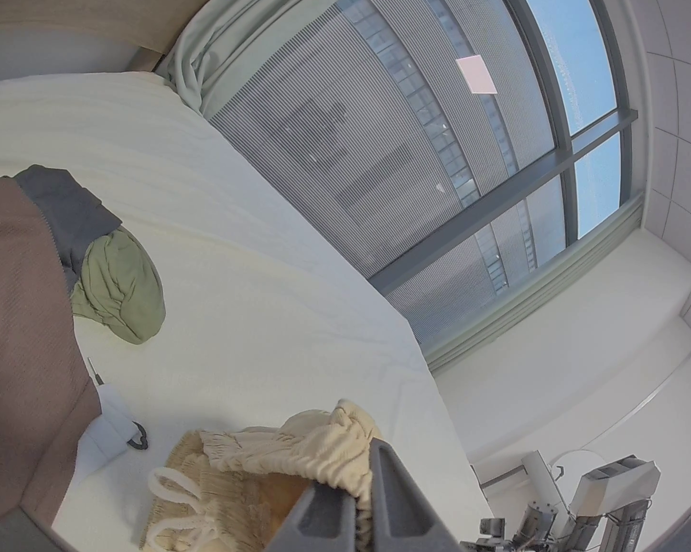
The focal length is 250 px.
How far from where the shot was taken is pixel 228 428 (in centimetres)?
24.1

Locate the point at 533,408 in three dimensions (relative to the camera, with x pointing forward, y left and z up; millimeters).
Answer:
(1468, -1499, -1002)

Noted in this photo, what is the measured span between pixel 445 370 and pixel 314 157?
1939 mm

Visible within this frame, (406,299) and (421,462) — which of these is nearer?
(421,462)

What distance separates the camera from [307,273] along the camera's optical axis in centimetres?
74.9

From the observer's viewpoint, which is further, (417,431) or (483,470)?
(483,470)

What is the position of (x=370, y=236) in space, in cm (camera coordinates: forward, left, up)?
(148.3, -14.9, 23.7)

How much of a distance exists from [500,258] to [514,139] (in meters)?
0.830

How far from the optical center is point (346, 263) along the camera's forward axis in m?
1.258

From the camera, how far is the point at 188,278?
343 mm

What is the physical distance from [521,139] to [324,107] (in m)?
1.169

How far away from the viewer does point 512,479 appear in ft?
4.964

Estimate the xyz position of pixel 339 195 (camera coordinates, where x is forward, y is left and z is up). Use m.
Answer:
(1.308, 0.035, 0.429)

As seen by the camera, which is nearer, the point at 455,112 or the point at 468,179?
the point at 455,112

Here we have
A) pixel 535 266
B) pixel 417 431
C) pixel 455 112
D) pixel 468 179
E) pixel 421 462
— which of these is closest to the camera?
pixel 421 462

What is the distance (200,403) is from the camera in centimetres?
23.7

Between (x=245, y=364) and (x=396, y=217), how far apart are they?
128.5 cm

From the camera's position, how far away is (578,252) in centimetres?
149.8

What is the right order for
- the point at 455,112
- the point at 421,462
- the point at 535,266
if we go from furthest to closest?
the point at 535,266, the point at 455,112, the point at 421,462

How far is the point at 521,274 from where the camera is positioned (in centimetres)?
178.4

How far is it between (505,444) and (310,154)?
8.611ft

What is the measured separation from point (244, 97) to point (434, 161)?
983 millimetres

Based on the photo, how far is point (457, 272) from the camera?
1634 mm
